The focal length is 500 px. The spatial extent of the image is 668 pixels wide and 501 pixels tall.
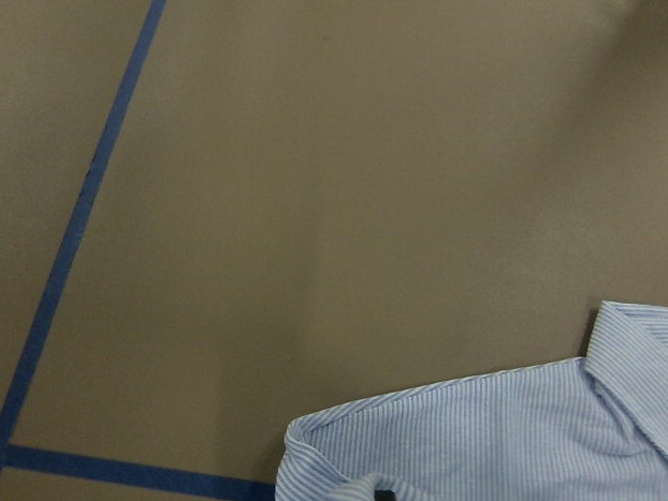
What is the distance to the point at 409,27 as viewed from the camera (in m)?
0.32

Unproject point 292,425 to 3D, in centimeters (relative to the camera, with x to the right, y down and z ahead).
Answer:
(-1.8, 7.8, 22.2)

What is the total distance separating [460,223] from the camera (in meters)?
0.27

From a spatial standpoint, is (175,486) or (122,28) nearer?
(175,486)

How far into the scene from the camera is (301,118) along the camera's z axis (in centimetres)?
29.2

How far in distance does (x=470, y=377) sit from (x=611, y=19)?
0.846 feet

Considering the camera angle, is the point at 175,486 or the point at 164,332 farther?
the point at 164,332

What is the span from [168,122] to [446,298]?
0.18 m

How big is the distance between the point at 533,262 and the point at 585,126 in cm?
9.7

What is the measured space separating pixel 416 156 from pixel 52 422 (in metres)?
0.23

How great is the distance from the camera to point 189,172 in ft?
0.91

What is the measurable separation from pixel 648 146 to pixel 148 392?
0.998 feet

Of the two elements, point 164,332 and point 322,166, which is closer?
point 164,332

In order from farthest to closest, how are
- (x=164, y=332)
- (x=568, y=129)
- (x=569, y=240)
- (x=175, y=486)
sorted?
1. (x=568, y=129)
2. (x=569, y=240)
3. (x=164, y=332)
4. (x=175, y=486)

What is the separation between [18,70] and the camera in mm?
300

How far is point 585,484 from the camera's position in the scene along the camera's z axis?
21.9 cm

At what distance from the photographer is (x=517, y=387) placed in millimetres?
235

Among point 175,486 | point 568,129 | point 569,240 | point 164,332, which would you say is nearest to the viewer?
point 175,486

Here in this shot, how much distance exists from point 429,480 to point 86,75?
0.959 feet

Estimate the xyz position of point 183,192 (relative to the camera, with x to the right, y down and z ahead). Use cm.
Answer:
(-8.2, -3.2, 27.2)

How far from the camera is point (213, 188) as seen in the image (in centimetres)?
27.4

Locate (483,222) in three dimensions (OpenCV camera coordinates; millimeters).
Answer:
(81, -15, 270)

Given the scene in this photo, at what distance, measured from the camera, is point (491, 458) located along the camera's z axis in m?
0.22
